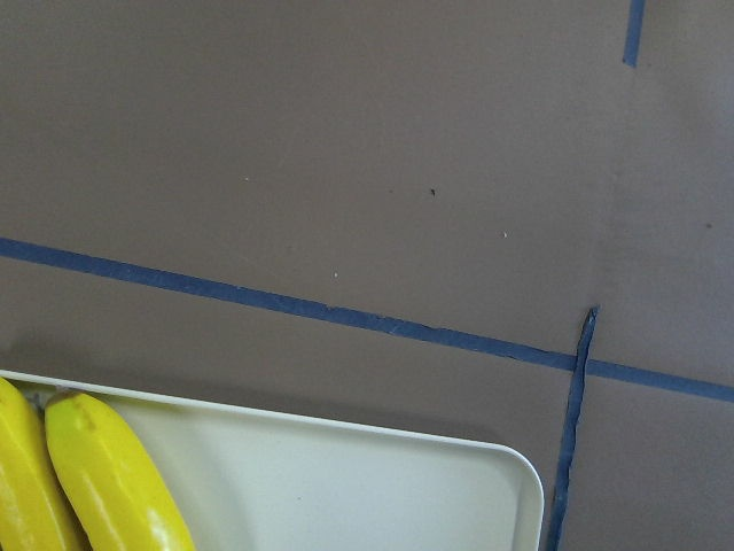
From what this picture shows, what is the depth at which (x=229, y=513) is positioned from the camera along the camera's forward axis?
30.3 centimetres

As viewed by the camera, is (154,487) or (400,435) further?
(400,435)

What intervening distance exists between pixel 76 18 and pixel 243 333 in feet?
0.68

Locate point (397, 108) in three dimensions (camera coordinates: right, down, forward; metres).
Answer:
(0.019, -0.107, 0.335)

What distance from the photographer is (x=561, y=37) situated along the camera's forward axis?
0.36 m

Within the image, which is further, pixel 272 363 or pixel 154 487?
pixel 272 363

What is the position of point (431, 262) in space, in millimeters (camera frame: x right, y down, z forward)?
(40, -10, 333)

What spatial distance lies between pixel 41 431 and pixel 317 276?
0.538 feet

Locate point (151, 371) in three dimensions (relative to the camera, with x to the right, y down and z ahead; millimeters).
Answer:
(-122, 53, 303)

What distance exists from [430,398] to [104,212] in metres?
0.22

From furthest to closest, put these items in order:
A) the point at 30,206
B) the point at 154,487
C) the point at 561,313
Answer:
1. the point at 561,313
2. the point at 30,206
3. the point at 154,487

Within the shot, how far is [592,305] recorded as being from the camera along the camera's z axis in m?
0.35

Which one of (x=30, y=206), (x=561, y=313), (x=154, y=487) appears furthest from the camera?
(x=561, y=313)

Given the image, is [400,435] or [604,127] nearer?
[400,435]

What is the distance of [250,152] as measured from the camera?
1.047ft

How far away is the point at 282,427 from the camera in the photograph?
310 millimetres

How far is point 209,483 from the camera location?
0.30 metres

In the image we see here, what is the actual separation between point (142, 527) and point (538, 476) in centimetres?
22.1

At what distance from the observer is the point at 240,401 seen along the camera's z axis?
309mm

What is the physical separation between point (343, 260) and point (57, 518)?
0.649 feet

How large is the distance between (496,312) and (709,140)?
199 mm

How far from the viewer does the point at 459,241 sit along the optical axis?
33.6 cm

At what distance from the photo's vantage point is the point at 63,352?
296 mm
